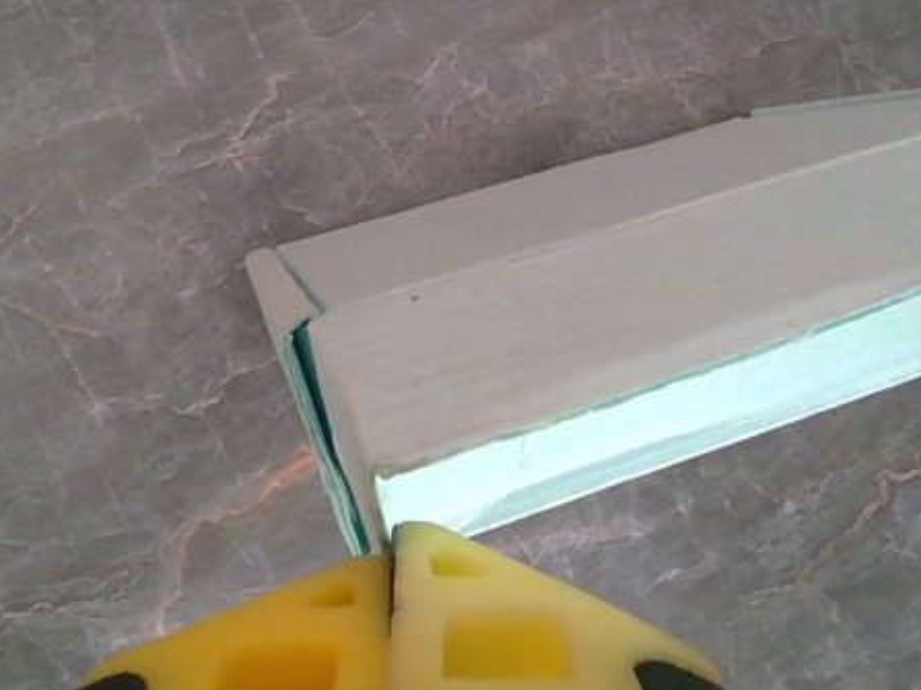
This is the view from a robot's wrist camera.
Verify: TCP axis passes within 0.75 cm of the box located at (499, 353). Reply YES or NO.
NO.

